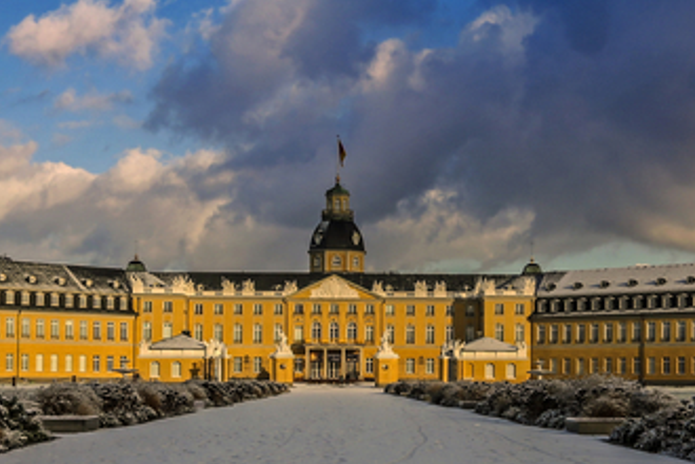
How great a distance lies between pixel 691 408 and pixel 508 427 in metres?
8.22

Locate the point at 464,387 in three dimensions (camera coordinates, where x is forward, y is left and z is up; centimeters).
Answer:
(5399, -534, -703)

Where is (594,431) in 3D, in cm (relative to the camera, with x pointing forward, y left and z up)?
(2961, -618, -494)

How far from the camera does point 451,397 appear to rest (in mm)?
52186

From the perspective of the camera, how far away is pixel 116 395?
3360 centimetres

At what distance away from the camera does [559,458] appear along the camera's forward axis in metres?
20.4

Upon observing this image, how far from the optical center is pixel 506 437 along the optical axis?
87.3 ft

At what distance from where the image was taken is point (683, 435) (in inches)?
898

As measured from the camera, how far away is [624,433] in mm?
25641

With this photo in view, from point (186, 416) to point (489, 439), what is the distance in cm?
1420

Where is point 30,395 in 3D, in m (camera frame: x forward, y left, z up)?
(36.23, 9.77, -5.00)

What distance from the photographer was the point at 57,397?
31817 mm

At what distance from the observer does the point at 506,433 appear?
2849cm

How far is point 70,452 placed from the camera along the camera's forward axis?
20939mm
